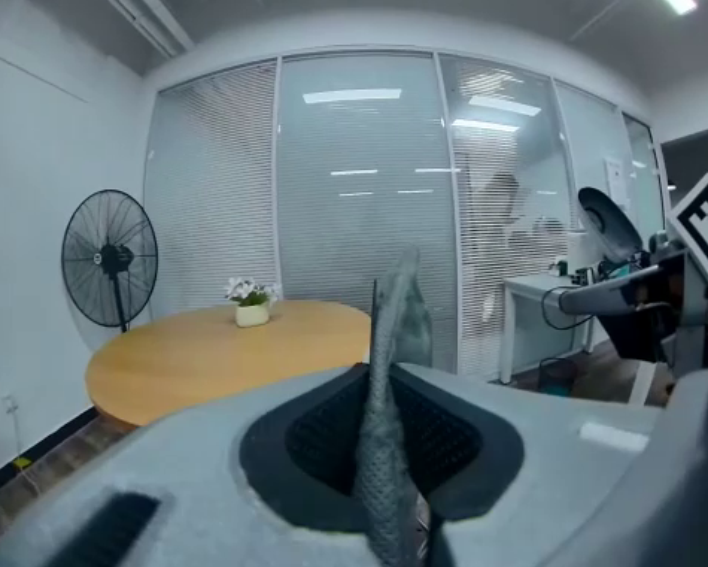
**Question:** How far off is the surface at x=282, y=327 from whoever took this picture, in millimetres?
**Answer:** ~805 millimetres

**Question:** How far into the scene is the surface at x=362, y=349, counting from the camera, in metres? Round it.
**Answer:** ~0.60 metres

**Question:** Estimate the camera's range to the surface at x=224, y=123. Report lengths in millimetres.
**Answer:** ~1168 millimetres

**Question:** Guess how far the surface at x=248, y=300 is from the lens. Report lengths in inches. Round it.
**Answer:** ~32 inches

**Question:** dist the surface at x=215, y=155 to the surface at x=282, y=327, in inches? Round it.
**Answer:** ~48 inches

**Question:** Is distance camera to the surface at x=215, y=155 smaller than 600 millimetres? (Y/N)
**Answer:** N

